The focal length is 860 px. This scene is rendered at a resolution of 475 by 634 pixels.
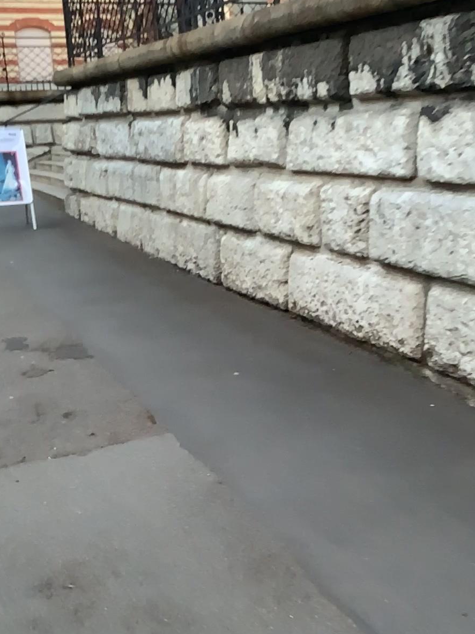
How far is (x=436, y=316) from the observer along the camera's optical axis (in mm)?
4192

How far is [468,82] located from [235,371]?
1869 mm

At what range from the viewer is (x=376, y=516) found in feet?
9.82

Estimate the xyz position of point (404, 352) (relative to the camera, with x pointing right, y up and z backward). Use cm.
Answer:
(87, -18, -446)

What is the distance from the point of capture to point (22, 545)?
2914 millimetres

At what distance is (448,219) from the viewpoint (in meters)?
4.03

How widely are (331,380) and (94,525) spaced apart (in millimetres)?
1713

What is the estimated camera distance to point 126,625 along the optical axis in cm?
246

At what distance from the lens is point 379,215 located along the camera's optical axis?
4566 mm

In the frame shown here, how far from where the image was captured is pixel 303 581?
8.62ft

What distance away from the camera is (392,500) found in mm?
3102

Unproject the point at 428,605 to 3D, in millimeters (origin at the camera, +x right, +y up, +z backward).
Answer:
(544, -821, -2469)

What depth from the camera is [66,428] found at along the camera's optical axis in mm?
3930

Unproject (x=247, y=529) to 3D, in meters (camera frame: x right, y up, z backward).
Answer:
(0.03, -0.72, -2.96)
